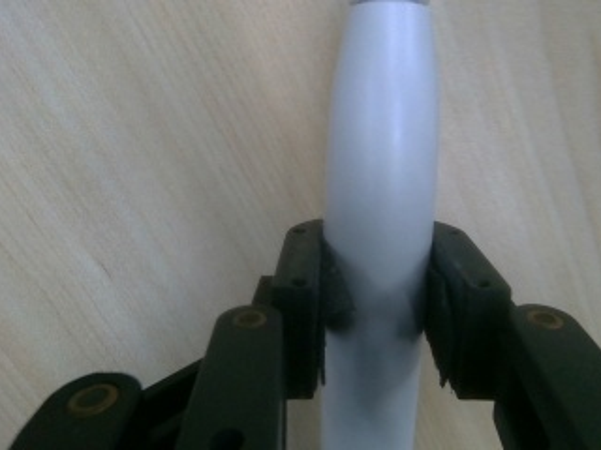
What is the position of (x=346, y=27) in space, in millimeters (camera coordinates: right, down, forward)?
(10, -42, 86)

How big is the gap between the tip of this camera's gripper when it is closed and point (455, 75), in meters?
0.057

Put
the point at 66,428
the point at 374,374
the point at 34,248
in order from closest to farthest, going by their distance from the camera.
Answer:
the point at 66,428
the point at 374,374
the point at 34,248

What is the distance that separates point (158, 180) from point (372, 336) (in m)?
0.079

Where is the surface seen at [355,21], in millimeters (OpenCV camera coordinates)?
(12, -42, 83)

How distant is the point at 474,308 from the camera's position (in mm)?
69

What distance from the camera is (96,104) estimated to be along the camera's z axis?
0.122m

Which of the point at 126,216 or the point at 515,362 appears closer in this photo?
the point at 515,362

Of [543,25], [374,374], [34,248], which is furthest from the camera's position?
[34,248]

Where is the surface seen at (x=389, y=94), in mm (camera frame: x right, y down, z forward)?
(18, -26, 80)

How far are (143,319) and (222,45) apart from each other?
89 mm

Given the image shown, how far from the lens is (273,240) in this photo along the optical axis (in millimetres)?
129

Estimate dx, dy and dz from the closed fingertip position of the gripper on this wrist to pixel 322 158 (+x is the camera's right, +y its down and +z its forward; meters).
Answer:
(-0.011, -0.026, 0.011)

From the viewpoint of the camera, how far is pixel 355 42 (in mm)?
83

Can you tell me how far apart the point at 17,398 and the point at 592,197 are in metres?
0.201

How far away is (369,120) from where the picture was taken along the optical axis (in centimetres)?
8.1

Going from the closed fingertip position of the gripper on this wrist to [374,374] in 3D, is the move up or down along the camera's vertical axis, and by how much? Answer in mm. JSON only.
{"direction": "down", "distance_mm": 26}

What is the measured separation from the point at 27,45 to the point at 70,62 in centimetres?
1.2

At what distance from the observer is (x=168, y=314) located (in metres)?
0.136

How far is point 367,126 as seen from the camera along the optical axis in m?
0.081

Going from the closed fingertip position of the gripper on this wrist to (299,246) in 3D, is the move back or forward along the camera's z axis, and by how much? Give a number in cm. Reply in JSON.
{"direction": "back", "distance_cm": 2.3}

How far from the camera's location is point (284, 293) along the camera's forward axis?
7.2 cm

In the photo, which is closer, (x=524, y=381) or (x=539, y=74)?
(x=524, y=381)

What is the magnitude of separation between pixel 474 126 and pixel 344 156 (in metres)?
0.057

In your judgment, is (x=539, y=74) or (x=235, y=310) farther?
(x=539, y=74)

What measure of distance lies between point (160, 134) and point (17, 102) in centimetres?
4.1

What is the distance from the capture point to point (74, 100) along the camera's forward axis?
0.400ft
